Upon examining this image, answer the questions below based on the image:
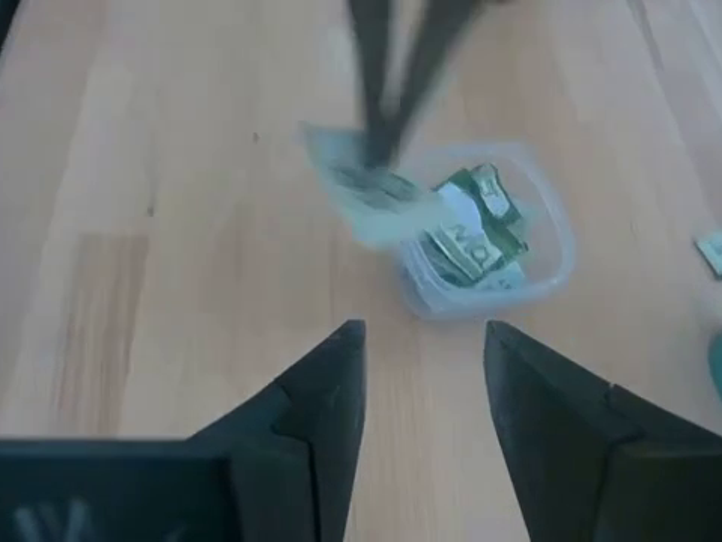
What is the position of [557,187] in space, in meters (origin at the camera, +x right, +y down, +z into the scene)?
(0.134, -0.057, 0.325)

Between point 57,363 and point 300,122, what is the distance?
0.604 ft

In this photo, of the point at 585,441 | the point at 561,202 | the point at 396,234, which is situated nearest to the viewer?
the point at 585,441

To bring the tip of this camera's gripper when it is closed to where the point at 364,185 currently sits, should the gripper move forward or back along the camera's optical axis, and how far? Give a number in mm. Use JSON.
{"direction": "forward", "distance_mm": 49}

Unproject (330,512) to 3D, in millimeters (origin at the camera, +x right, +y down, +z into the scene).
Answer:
(-5, 39, 77)

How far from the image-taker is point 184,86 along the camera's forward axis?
29.4cm

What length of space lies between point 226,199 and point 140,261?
5.5 centimetres

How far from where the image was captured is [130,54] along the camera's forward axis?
0.296 m

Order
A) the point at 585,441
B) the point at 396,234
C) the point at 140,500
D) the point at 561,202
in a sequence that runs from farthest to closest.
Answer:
the point at 561,202 > the point at 396,234 > the point at 585,441 > the point at 140,500

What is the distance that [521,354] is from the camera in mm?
85

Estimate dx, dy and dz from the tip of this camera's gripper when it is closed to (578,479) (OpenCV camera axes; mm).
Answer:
(16, 10, -44)

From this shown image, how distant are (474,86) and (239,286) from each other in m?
0.226

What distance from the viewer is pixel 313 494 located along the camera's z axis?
6.6 centimetres

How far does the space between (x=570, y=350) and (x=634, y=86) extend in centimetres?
25.4

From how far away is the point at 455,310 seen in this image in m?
0.265

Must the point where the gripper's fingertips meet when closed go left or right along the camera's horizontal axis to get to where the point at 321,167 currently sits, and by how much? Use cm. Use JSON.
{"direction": "left", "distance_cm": 2.7}

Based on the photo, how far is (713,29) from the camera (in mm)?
460

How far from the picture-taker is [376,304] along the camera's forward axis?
260 mm

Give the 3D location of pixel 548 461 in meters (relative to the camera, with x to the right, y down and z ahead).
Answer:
(0.029, 0.029, 0.073)

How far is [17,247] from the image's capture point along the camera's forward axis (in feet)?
0.766

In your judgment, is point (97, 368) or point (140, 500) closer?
point (140, 500)

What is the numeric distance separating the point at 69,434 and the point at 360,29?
195 mm

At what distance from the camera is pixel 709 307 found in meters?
0.309

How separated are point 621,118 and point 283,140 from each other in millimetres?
266

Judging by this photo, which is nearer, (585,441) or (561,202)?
(585,441)

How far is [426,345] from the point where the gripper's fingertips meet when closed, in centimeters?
15.0

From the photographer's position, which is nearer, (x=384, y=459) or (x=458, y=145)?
(x=384, y=459)
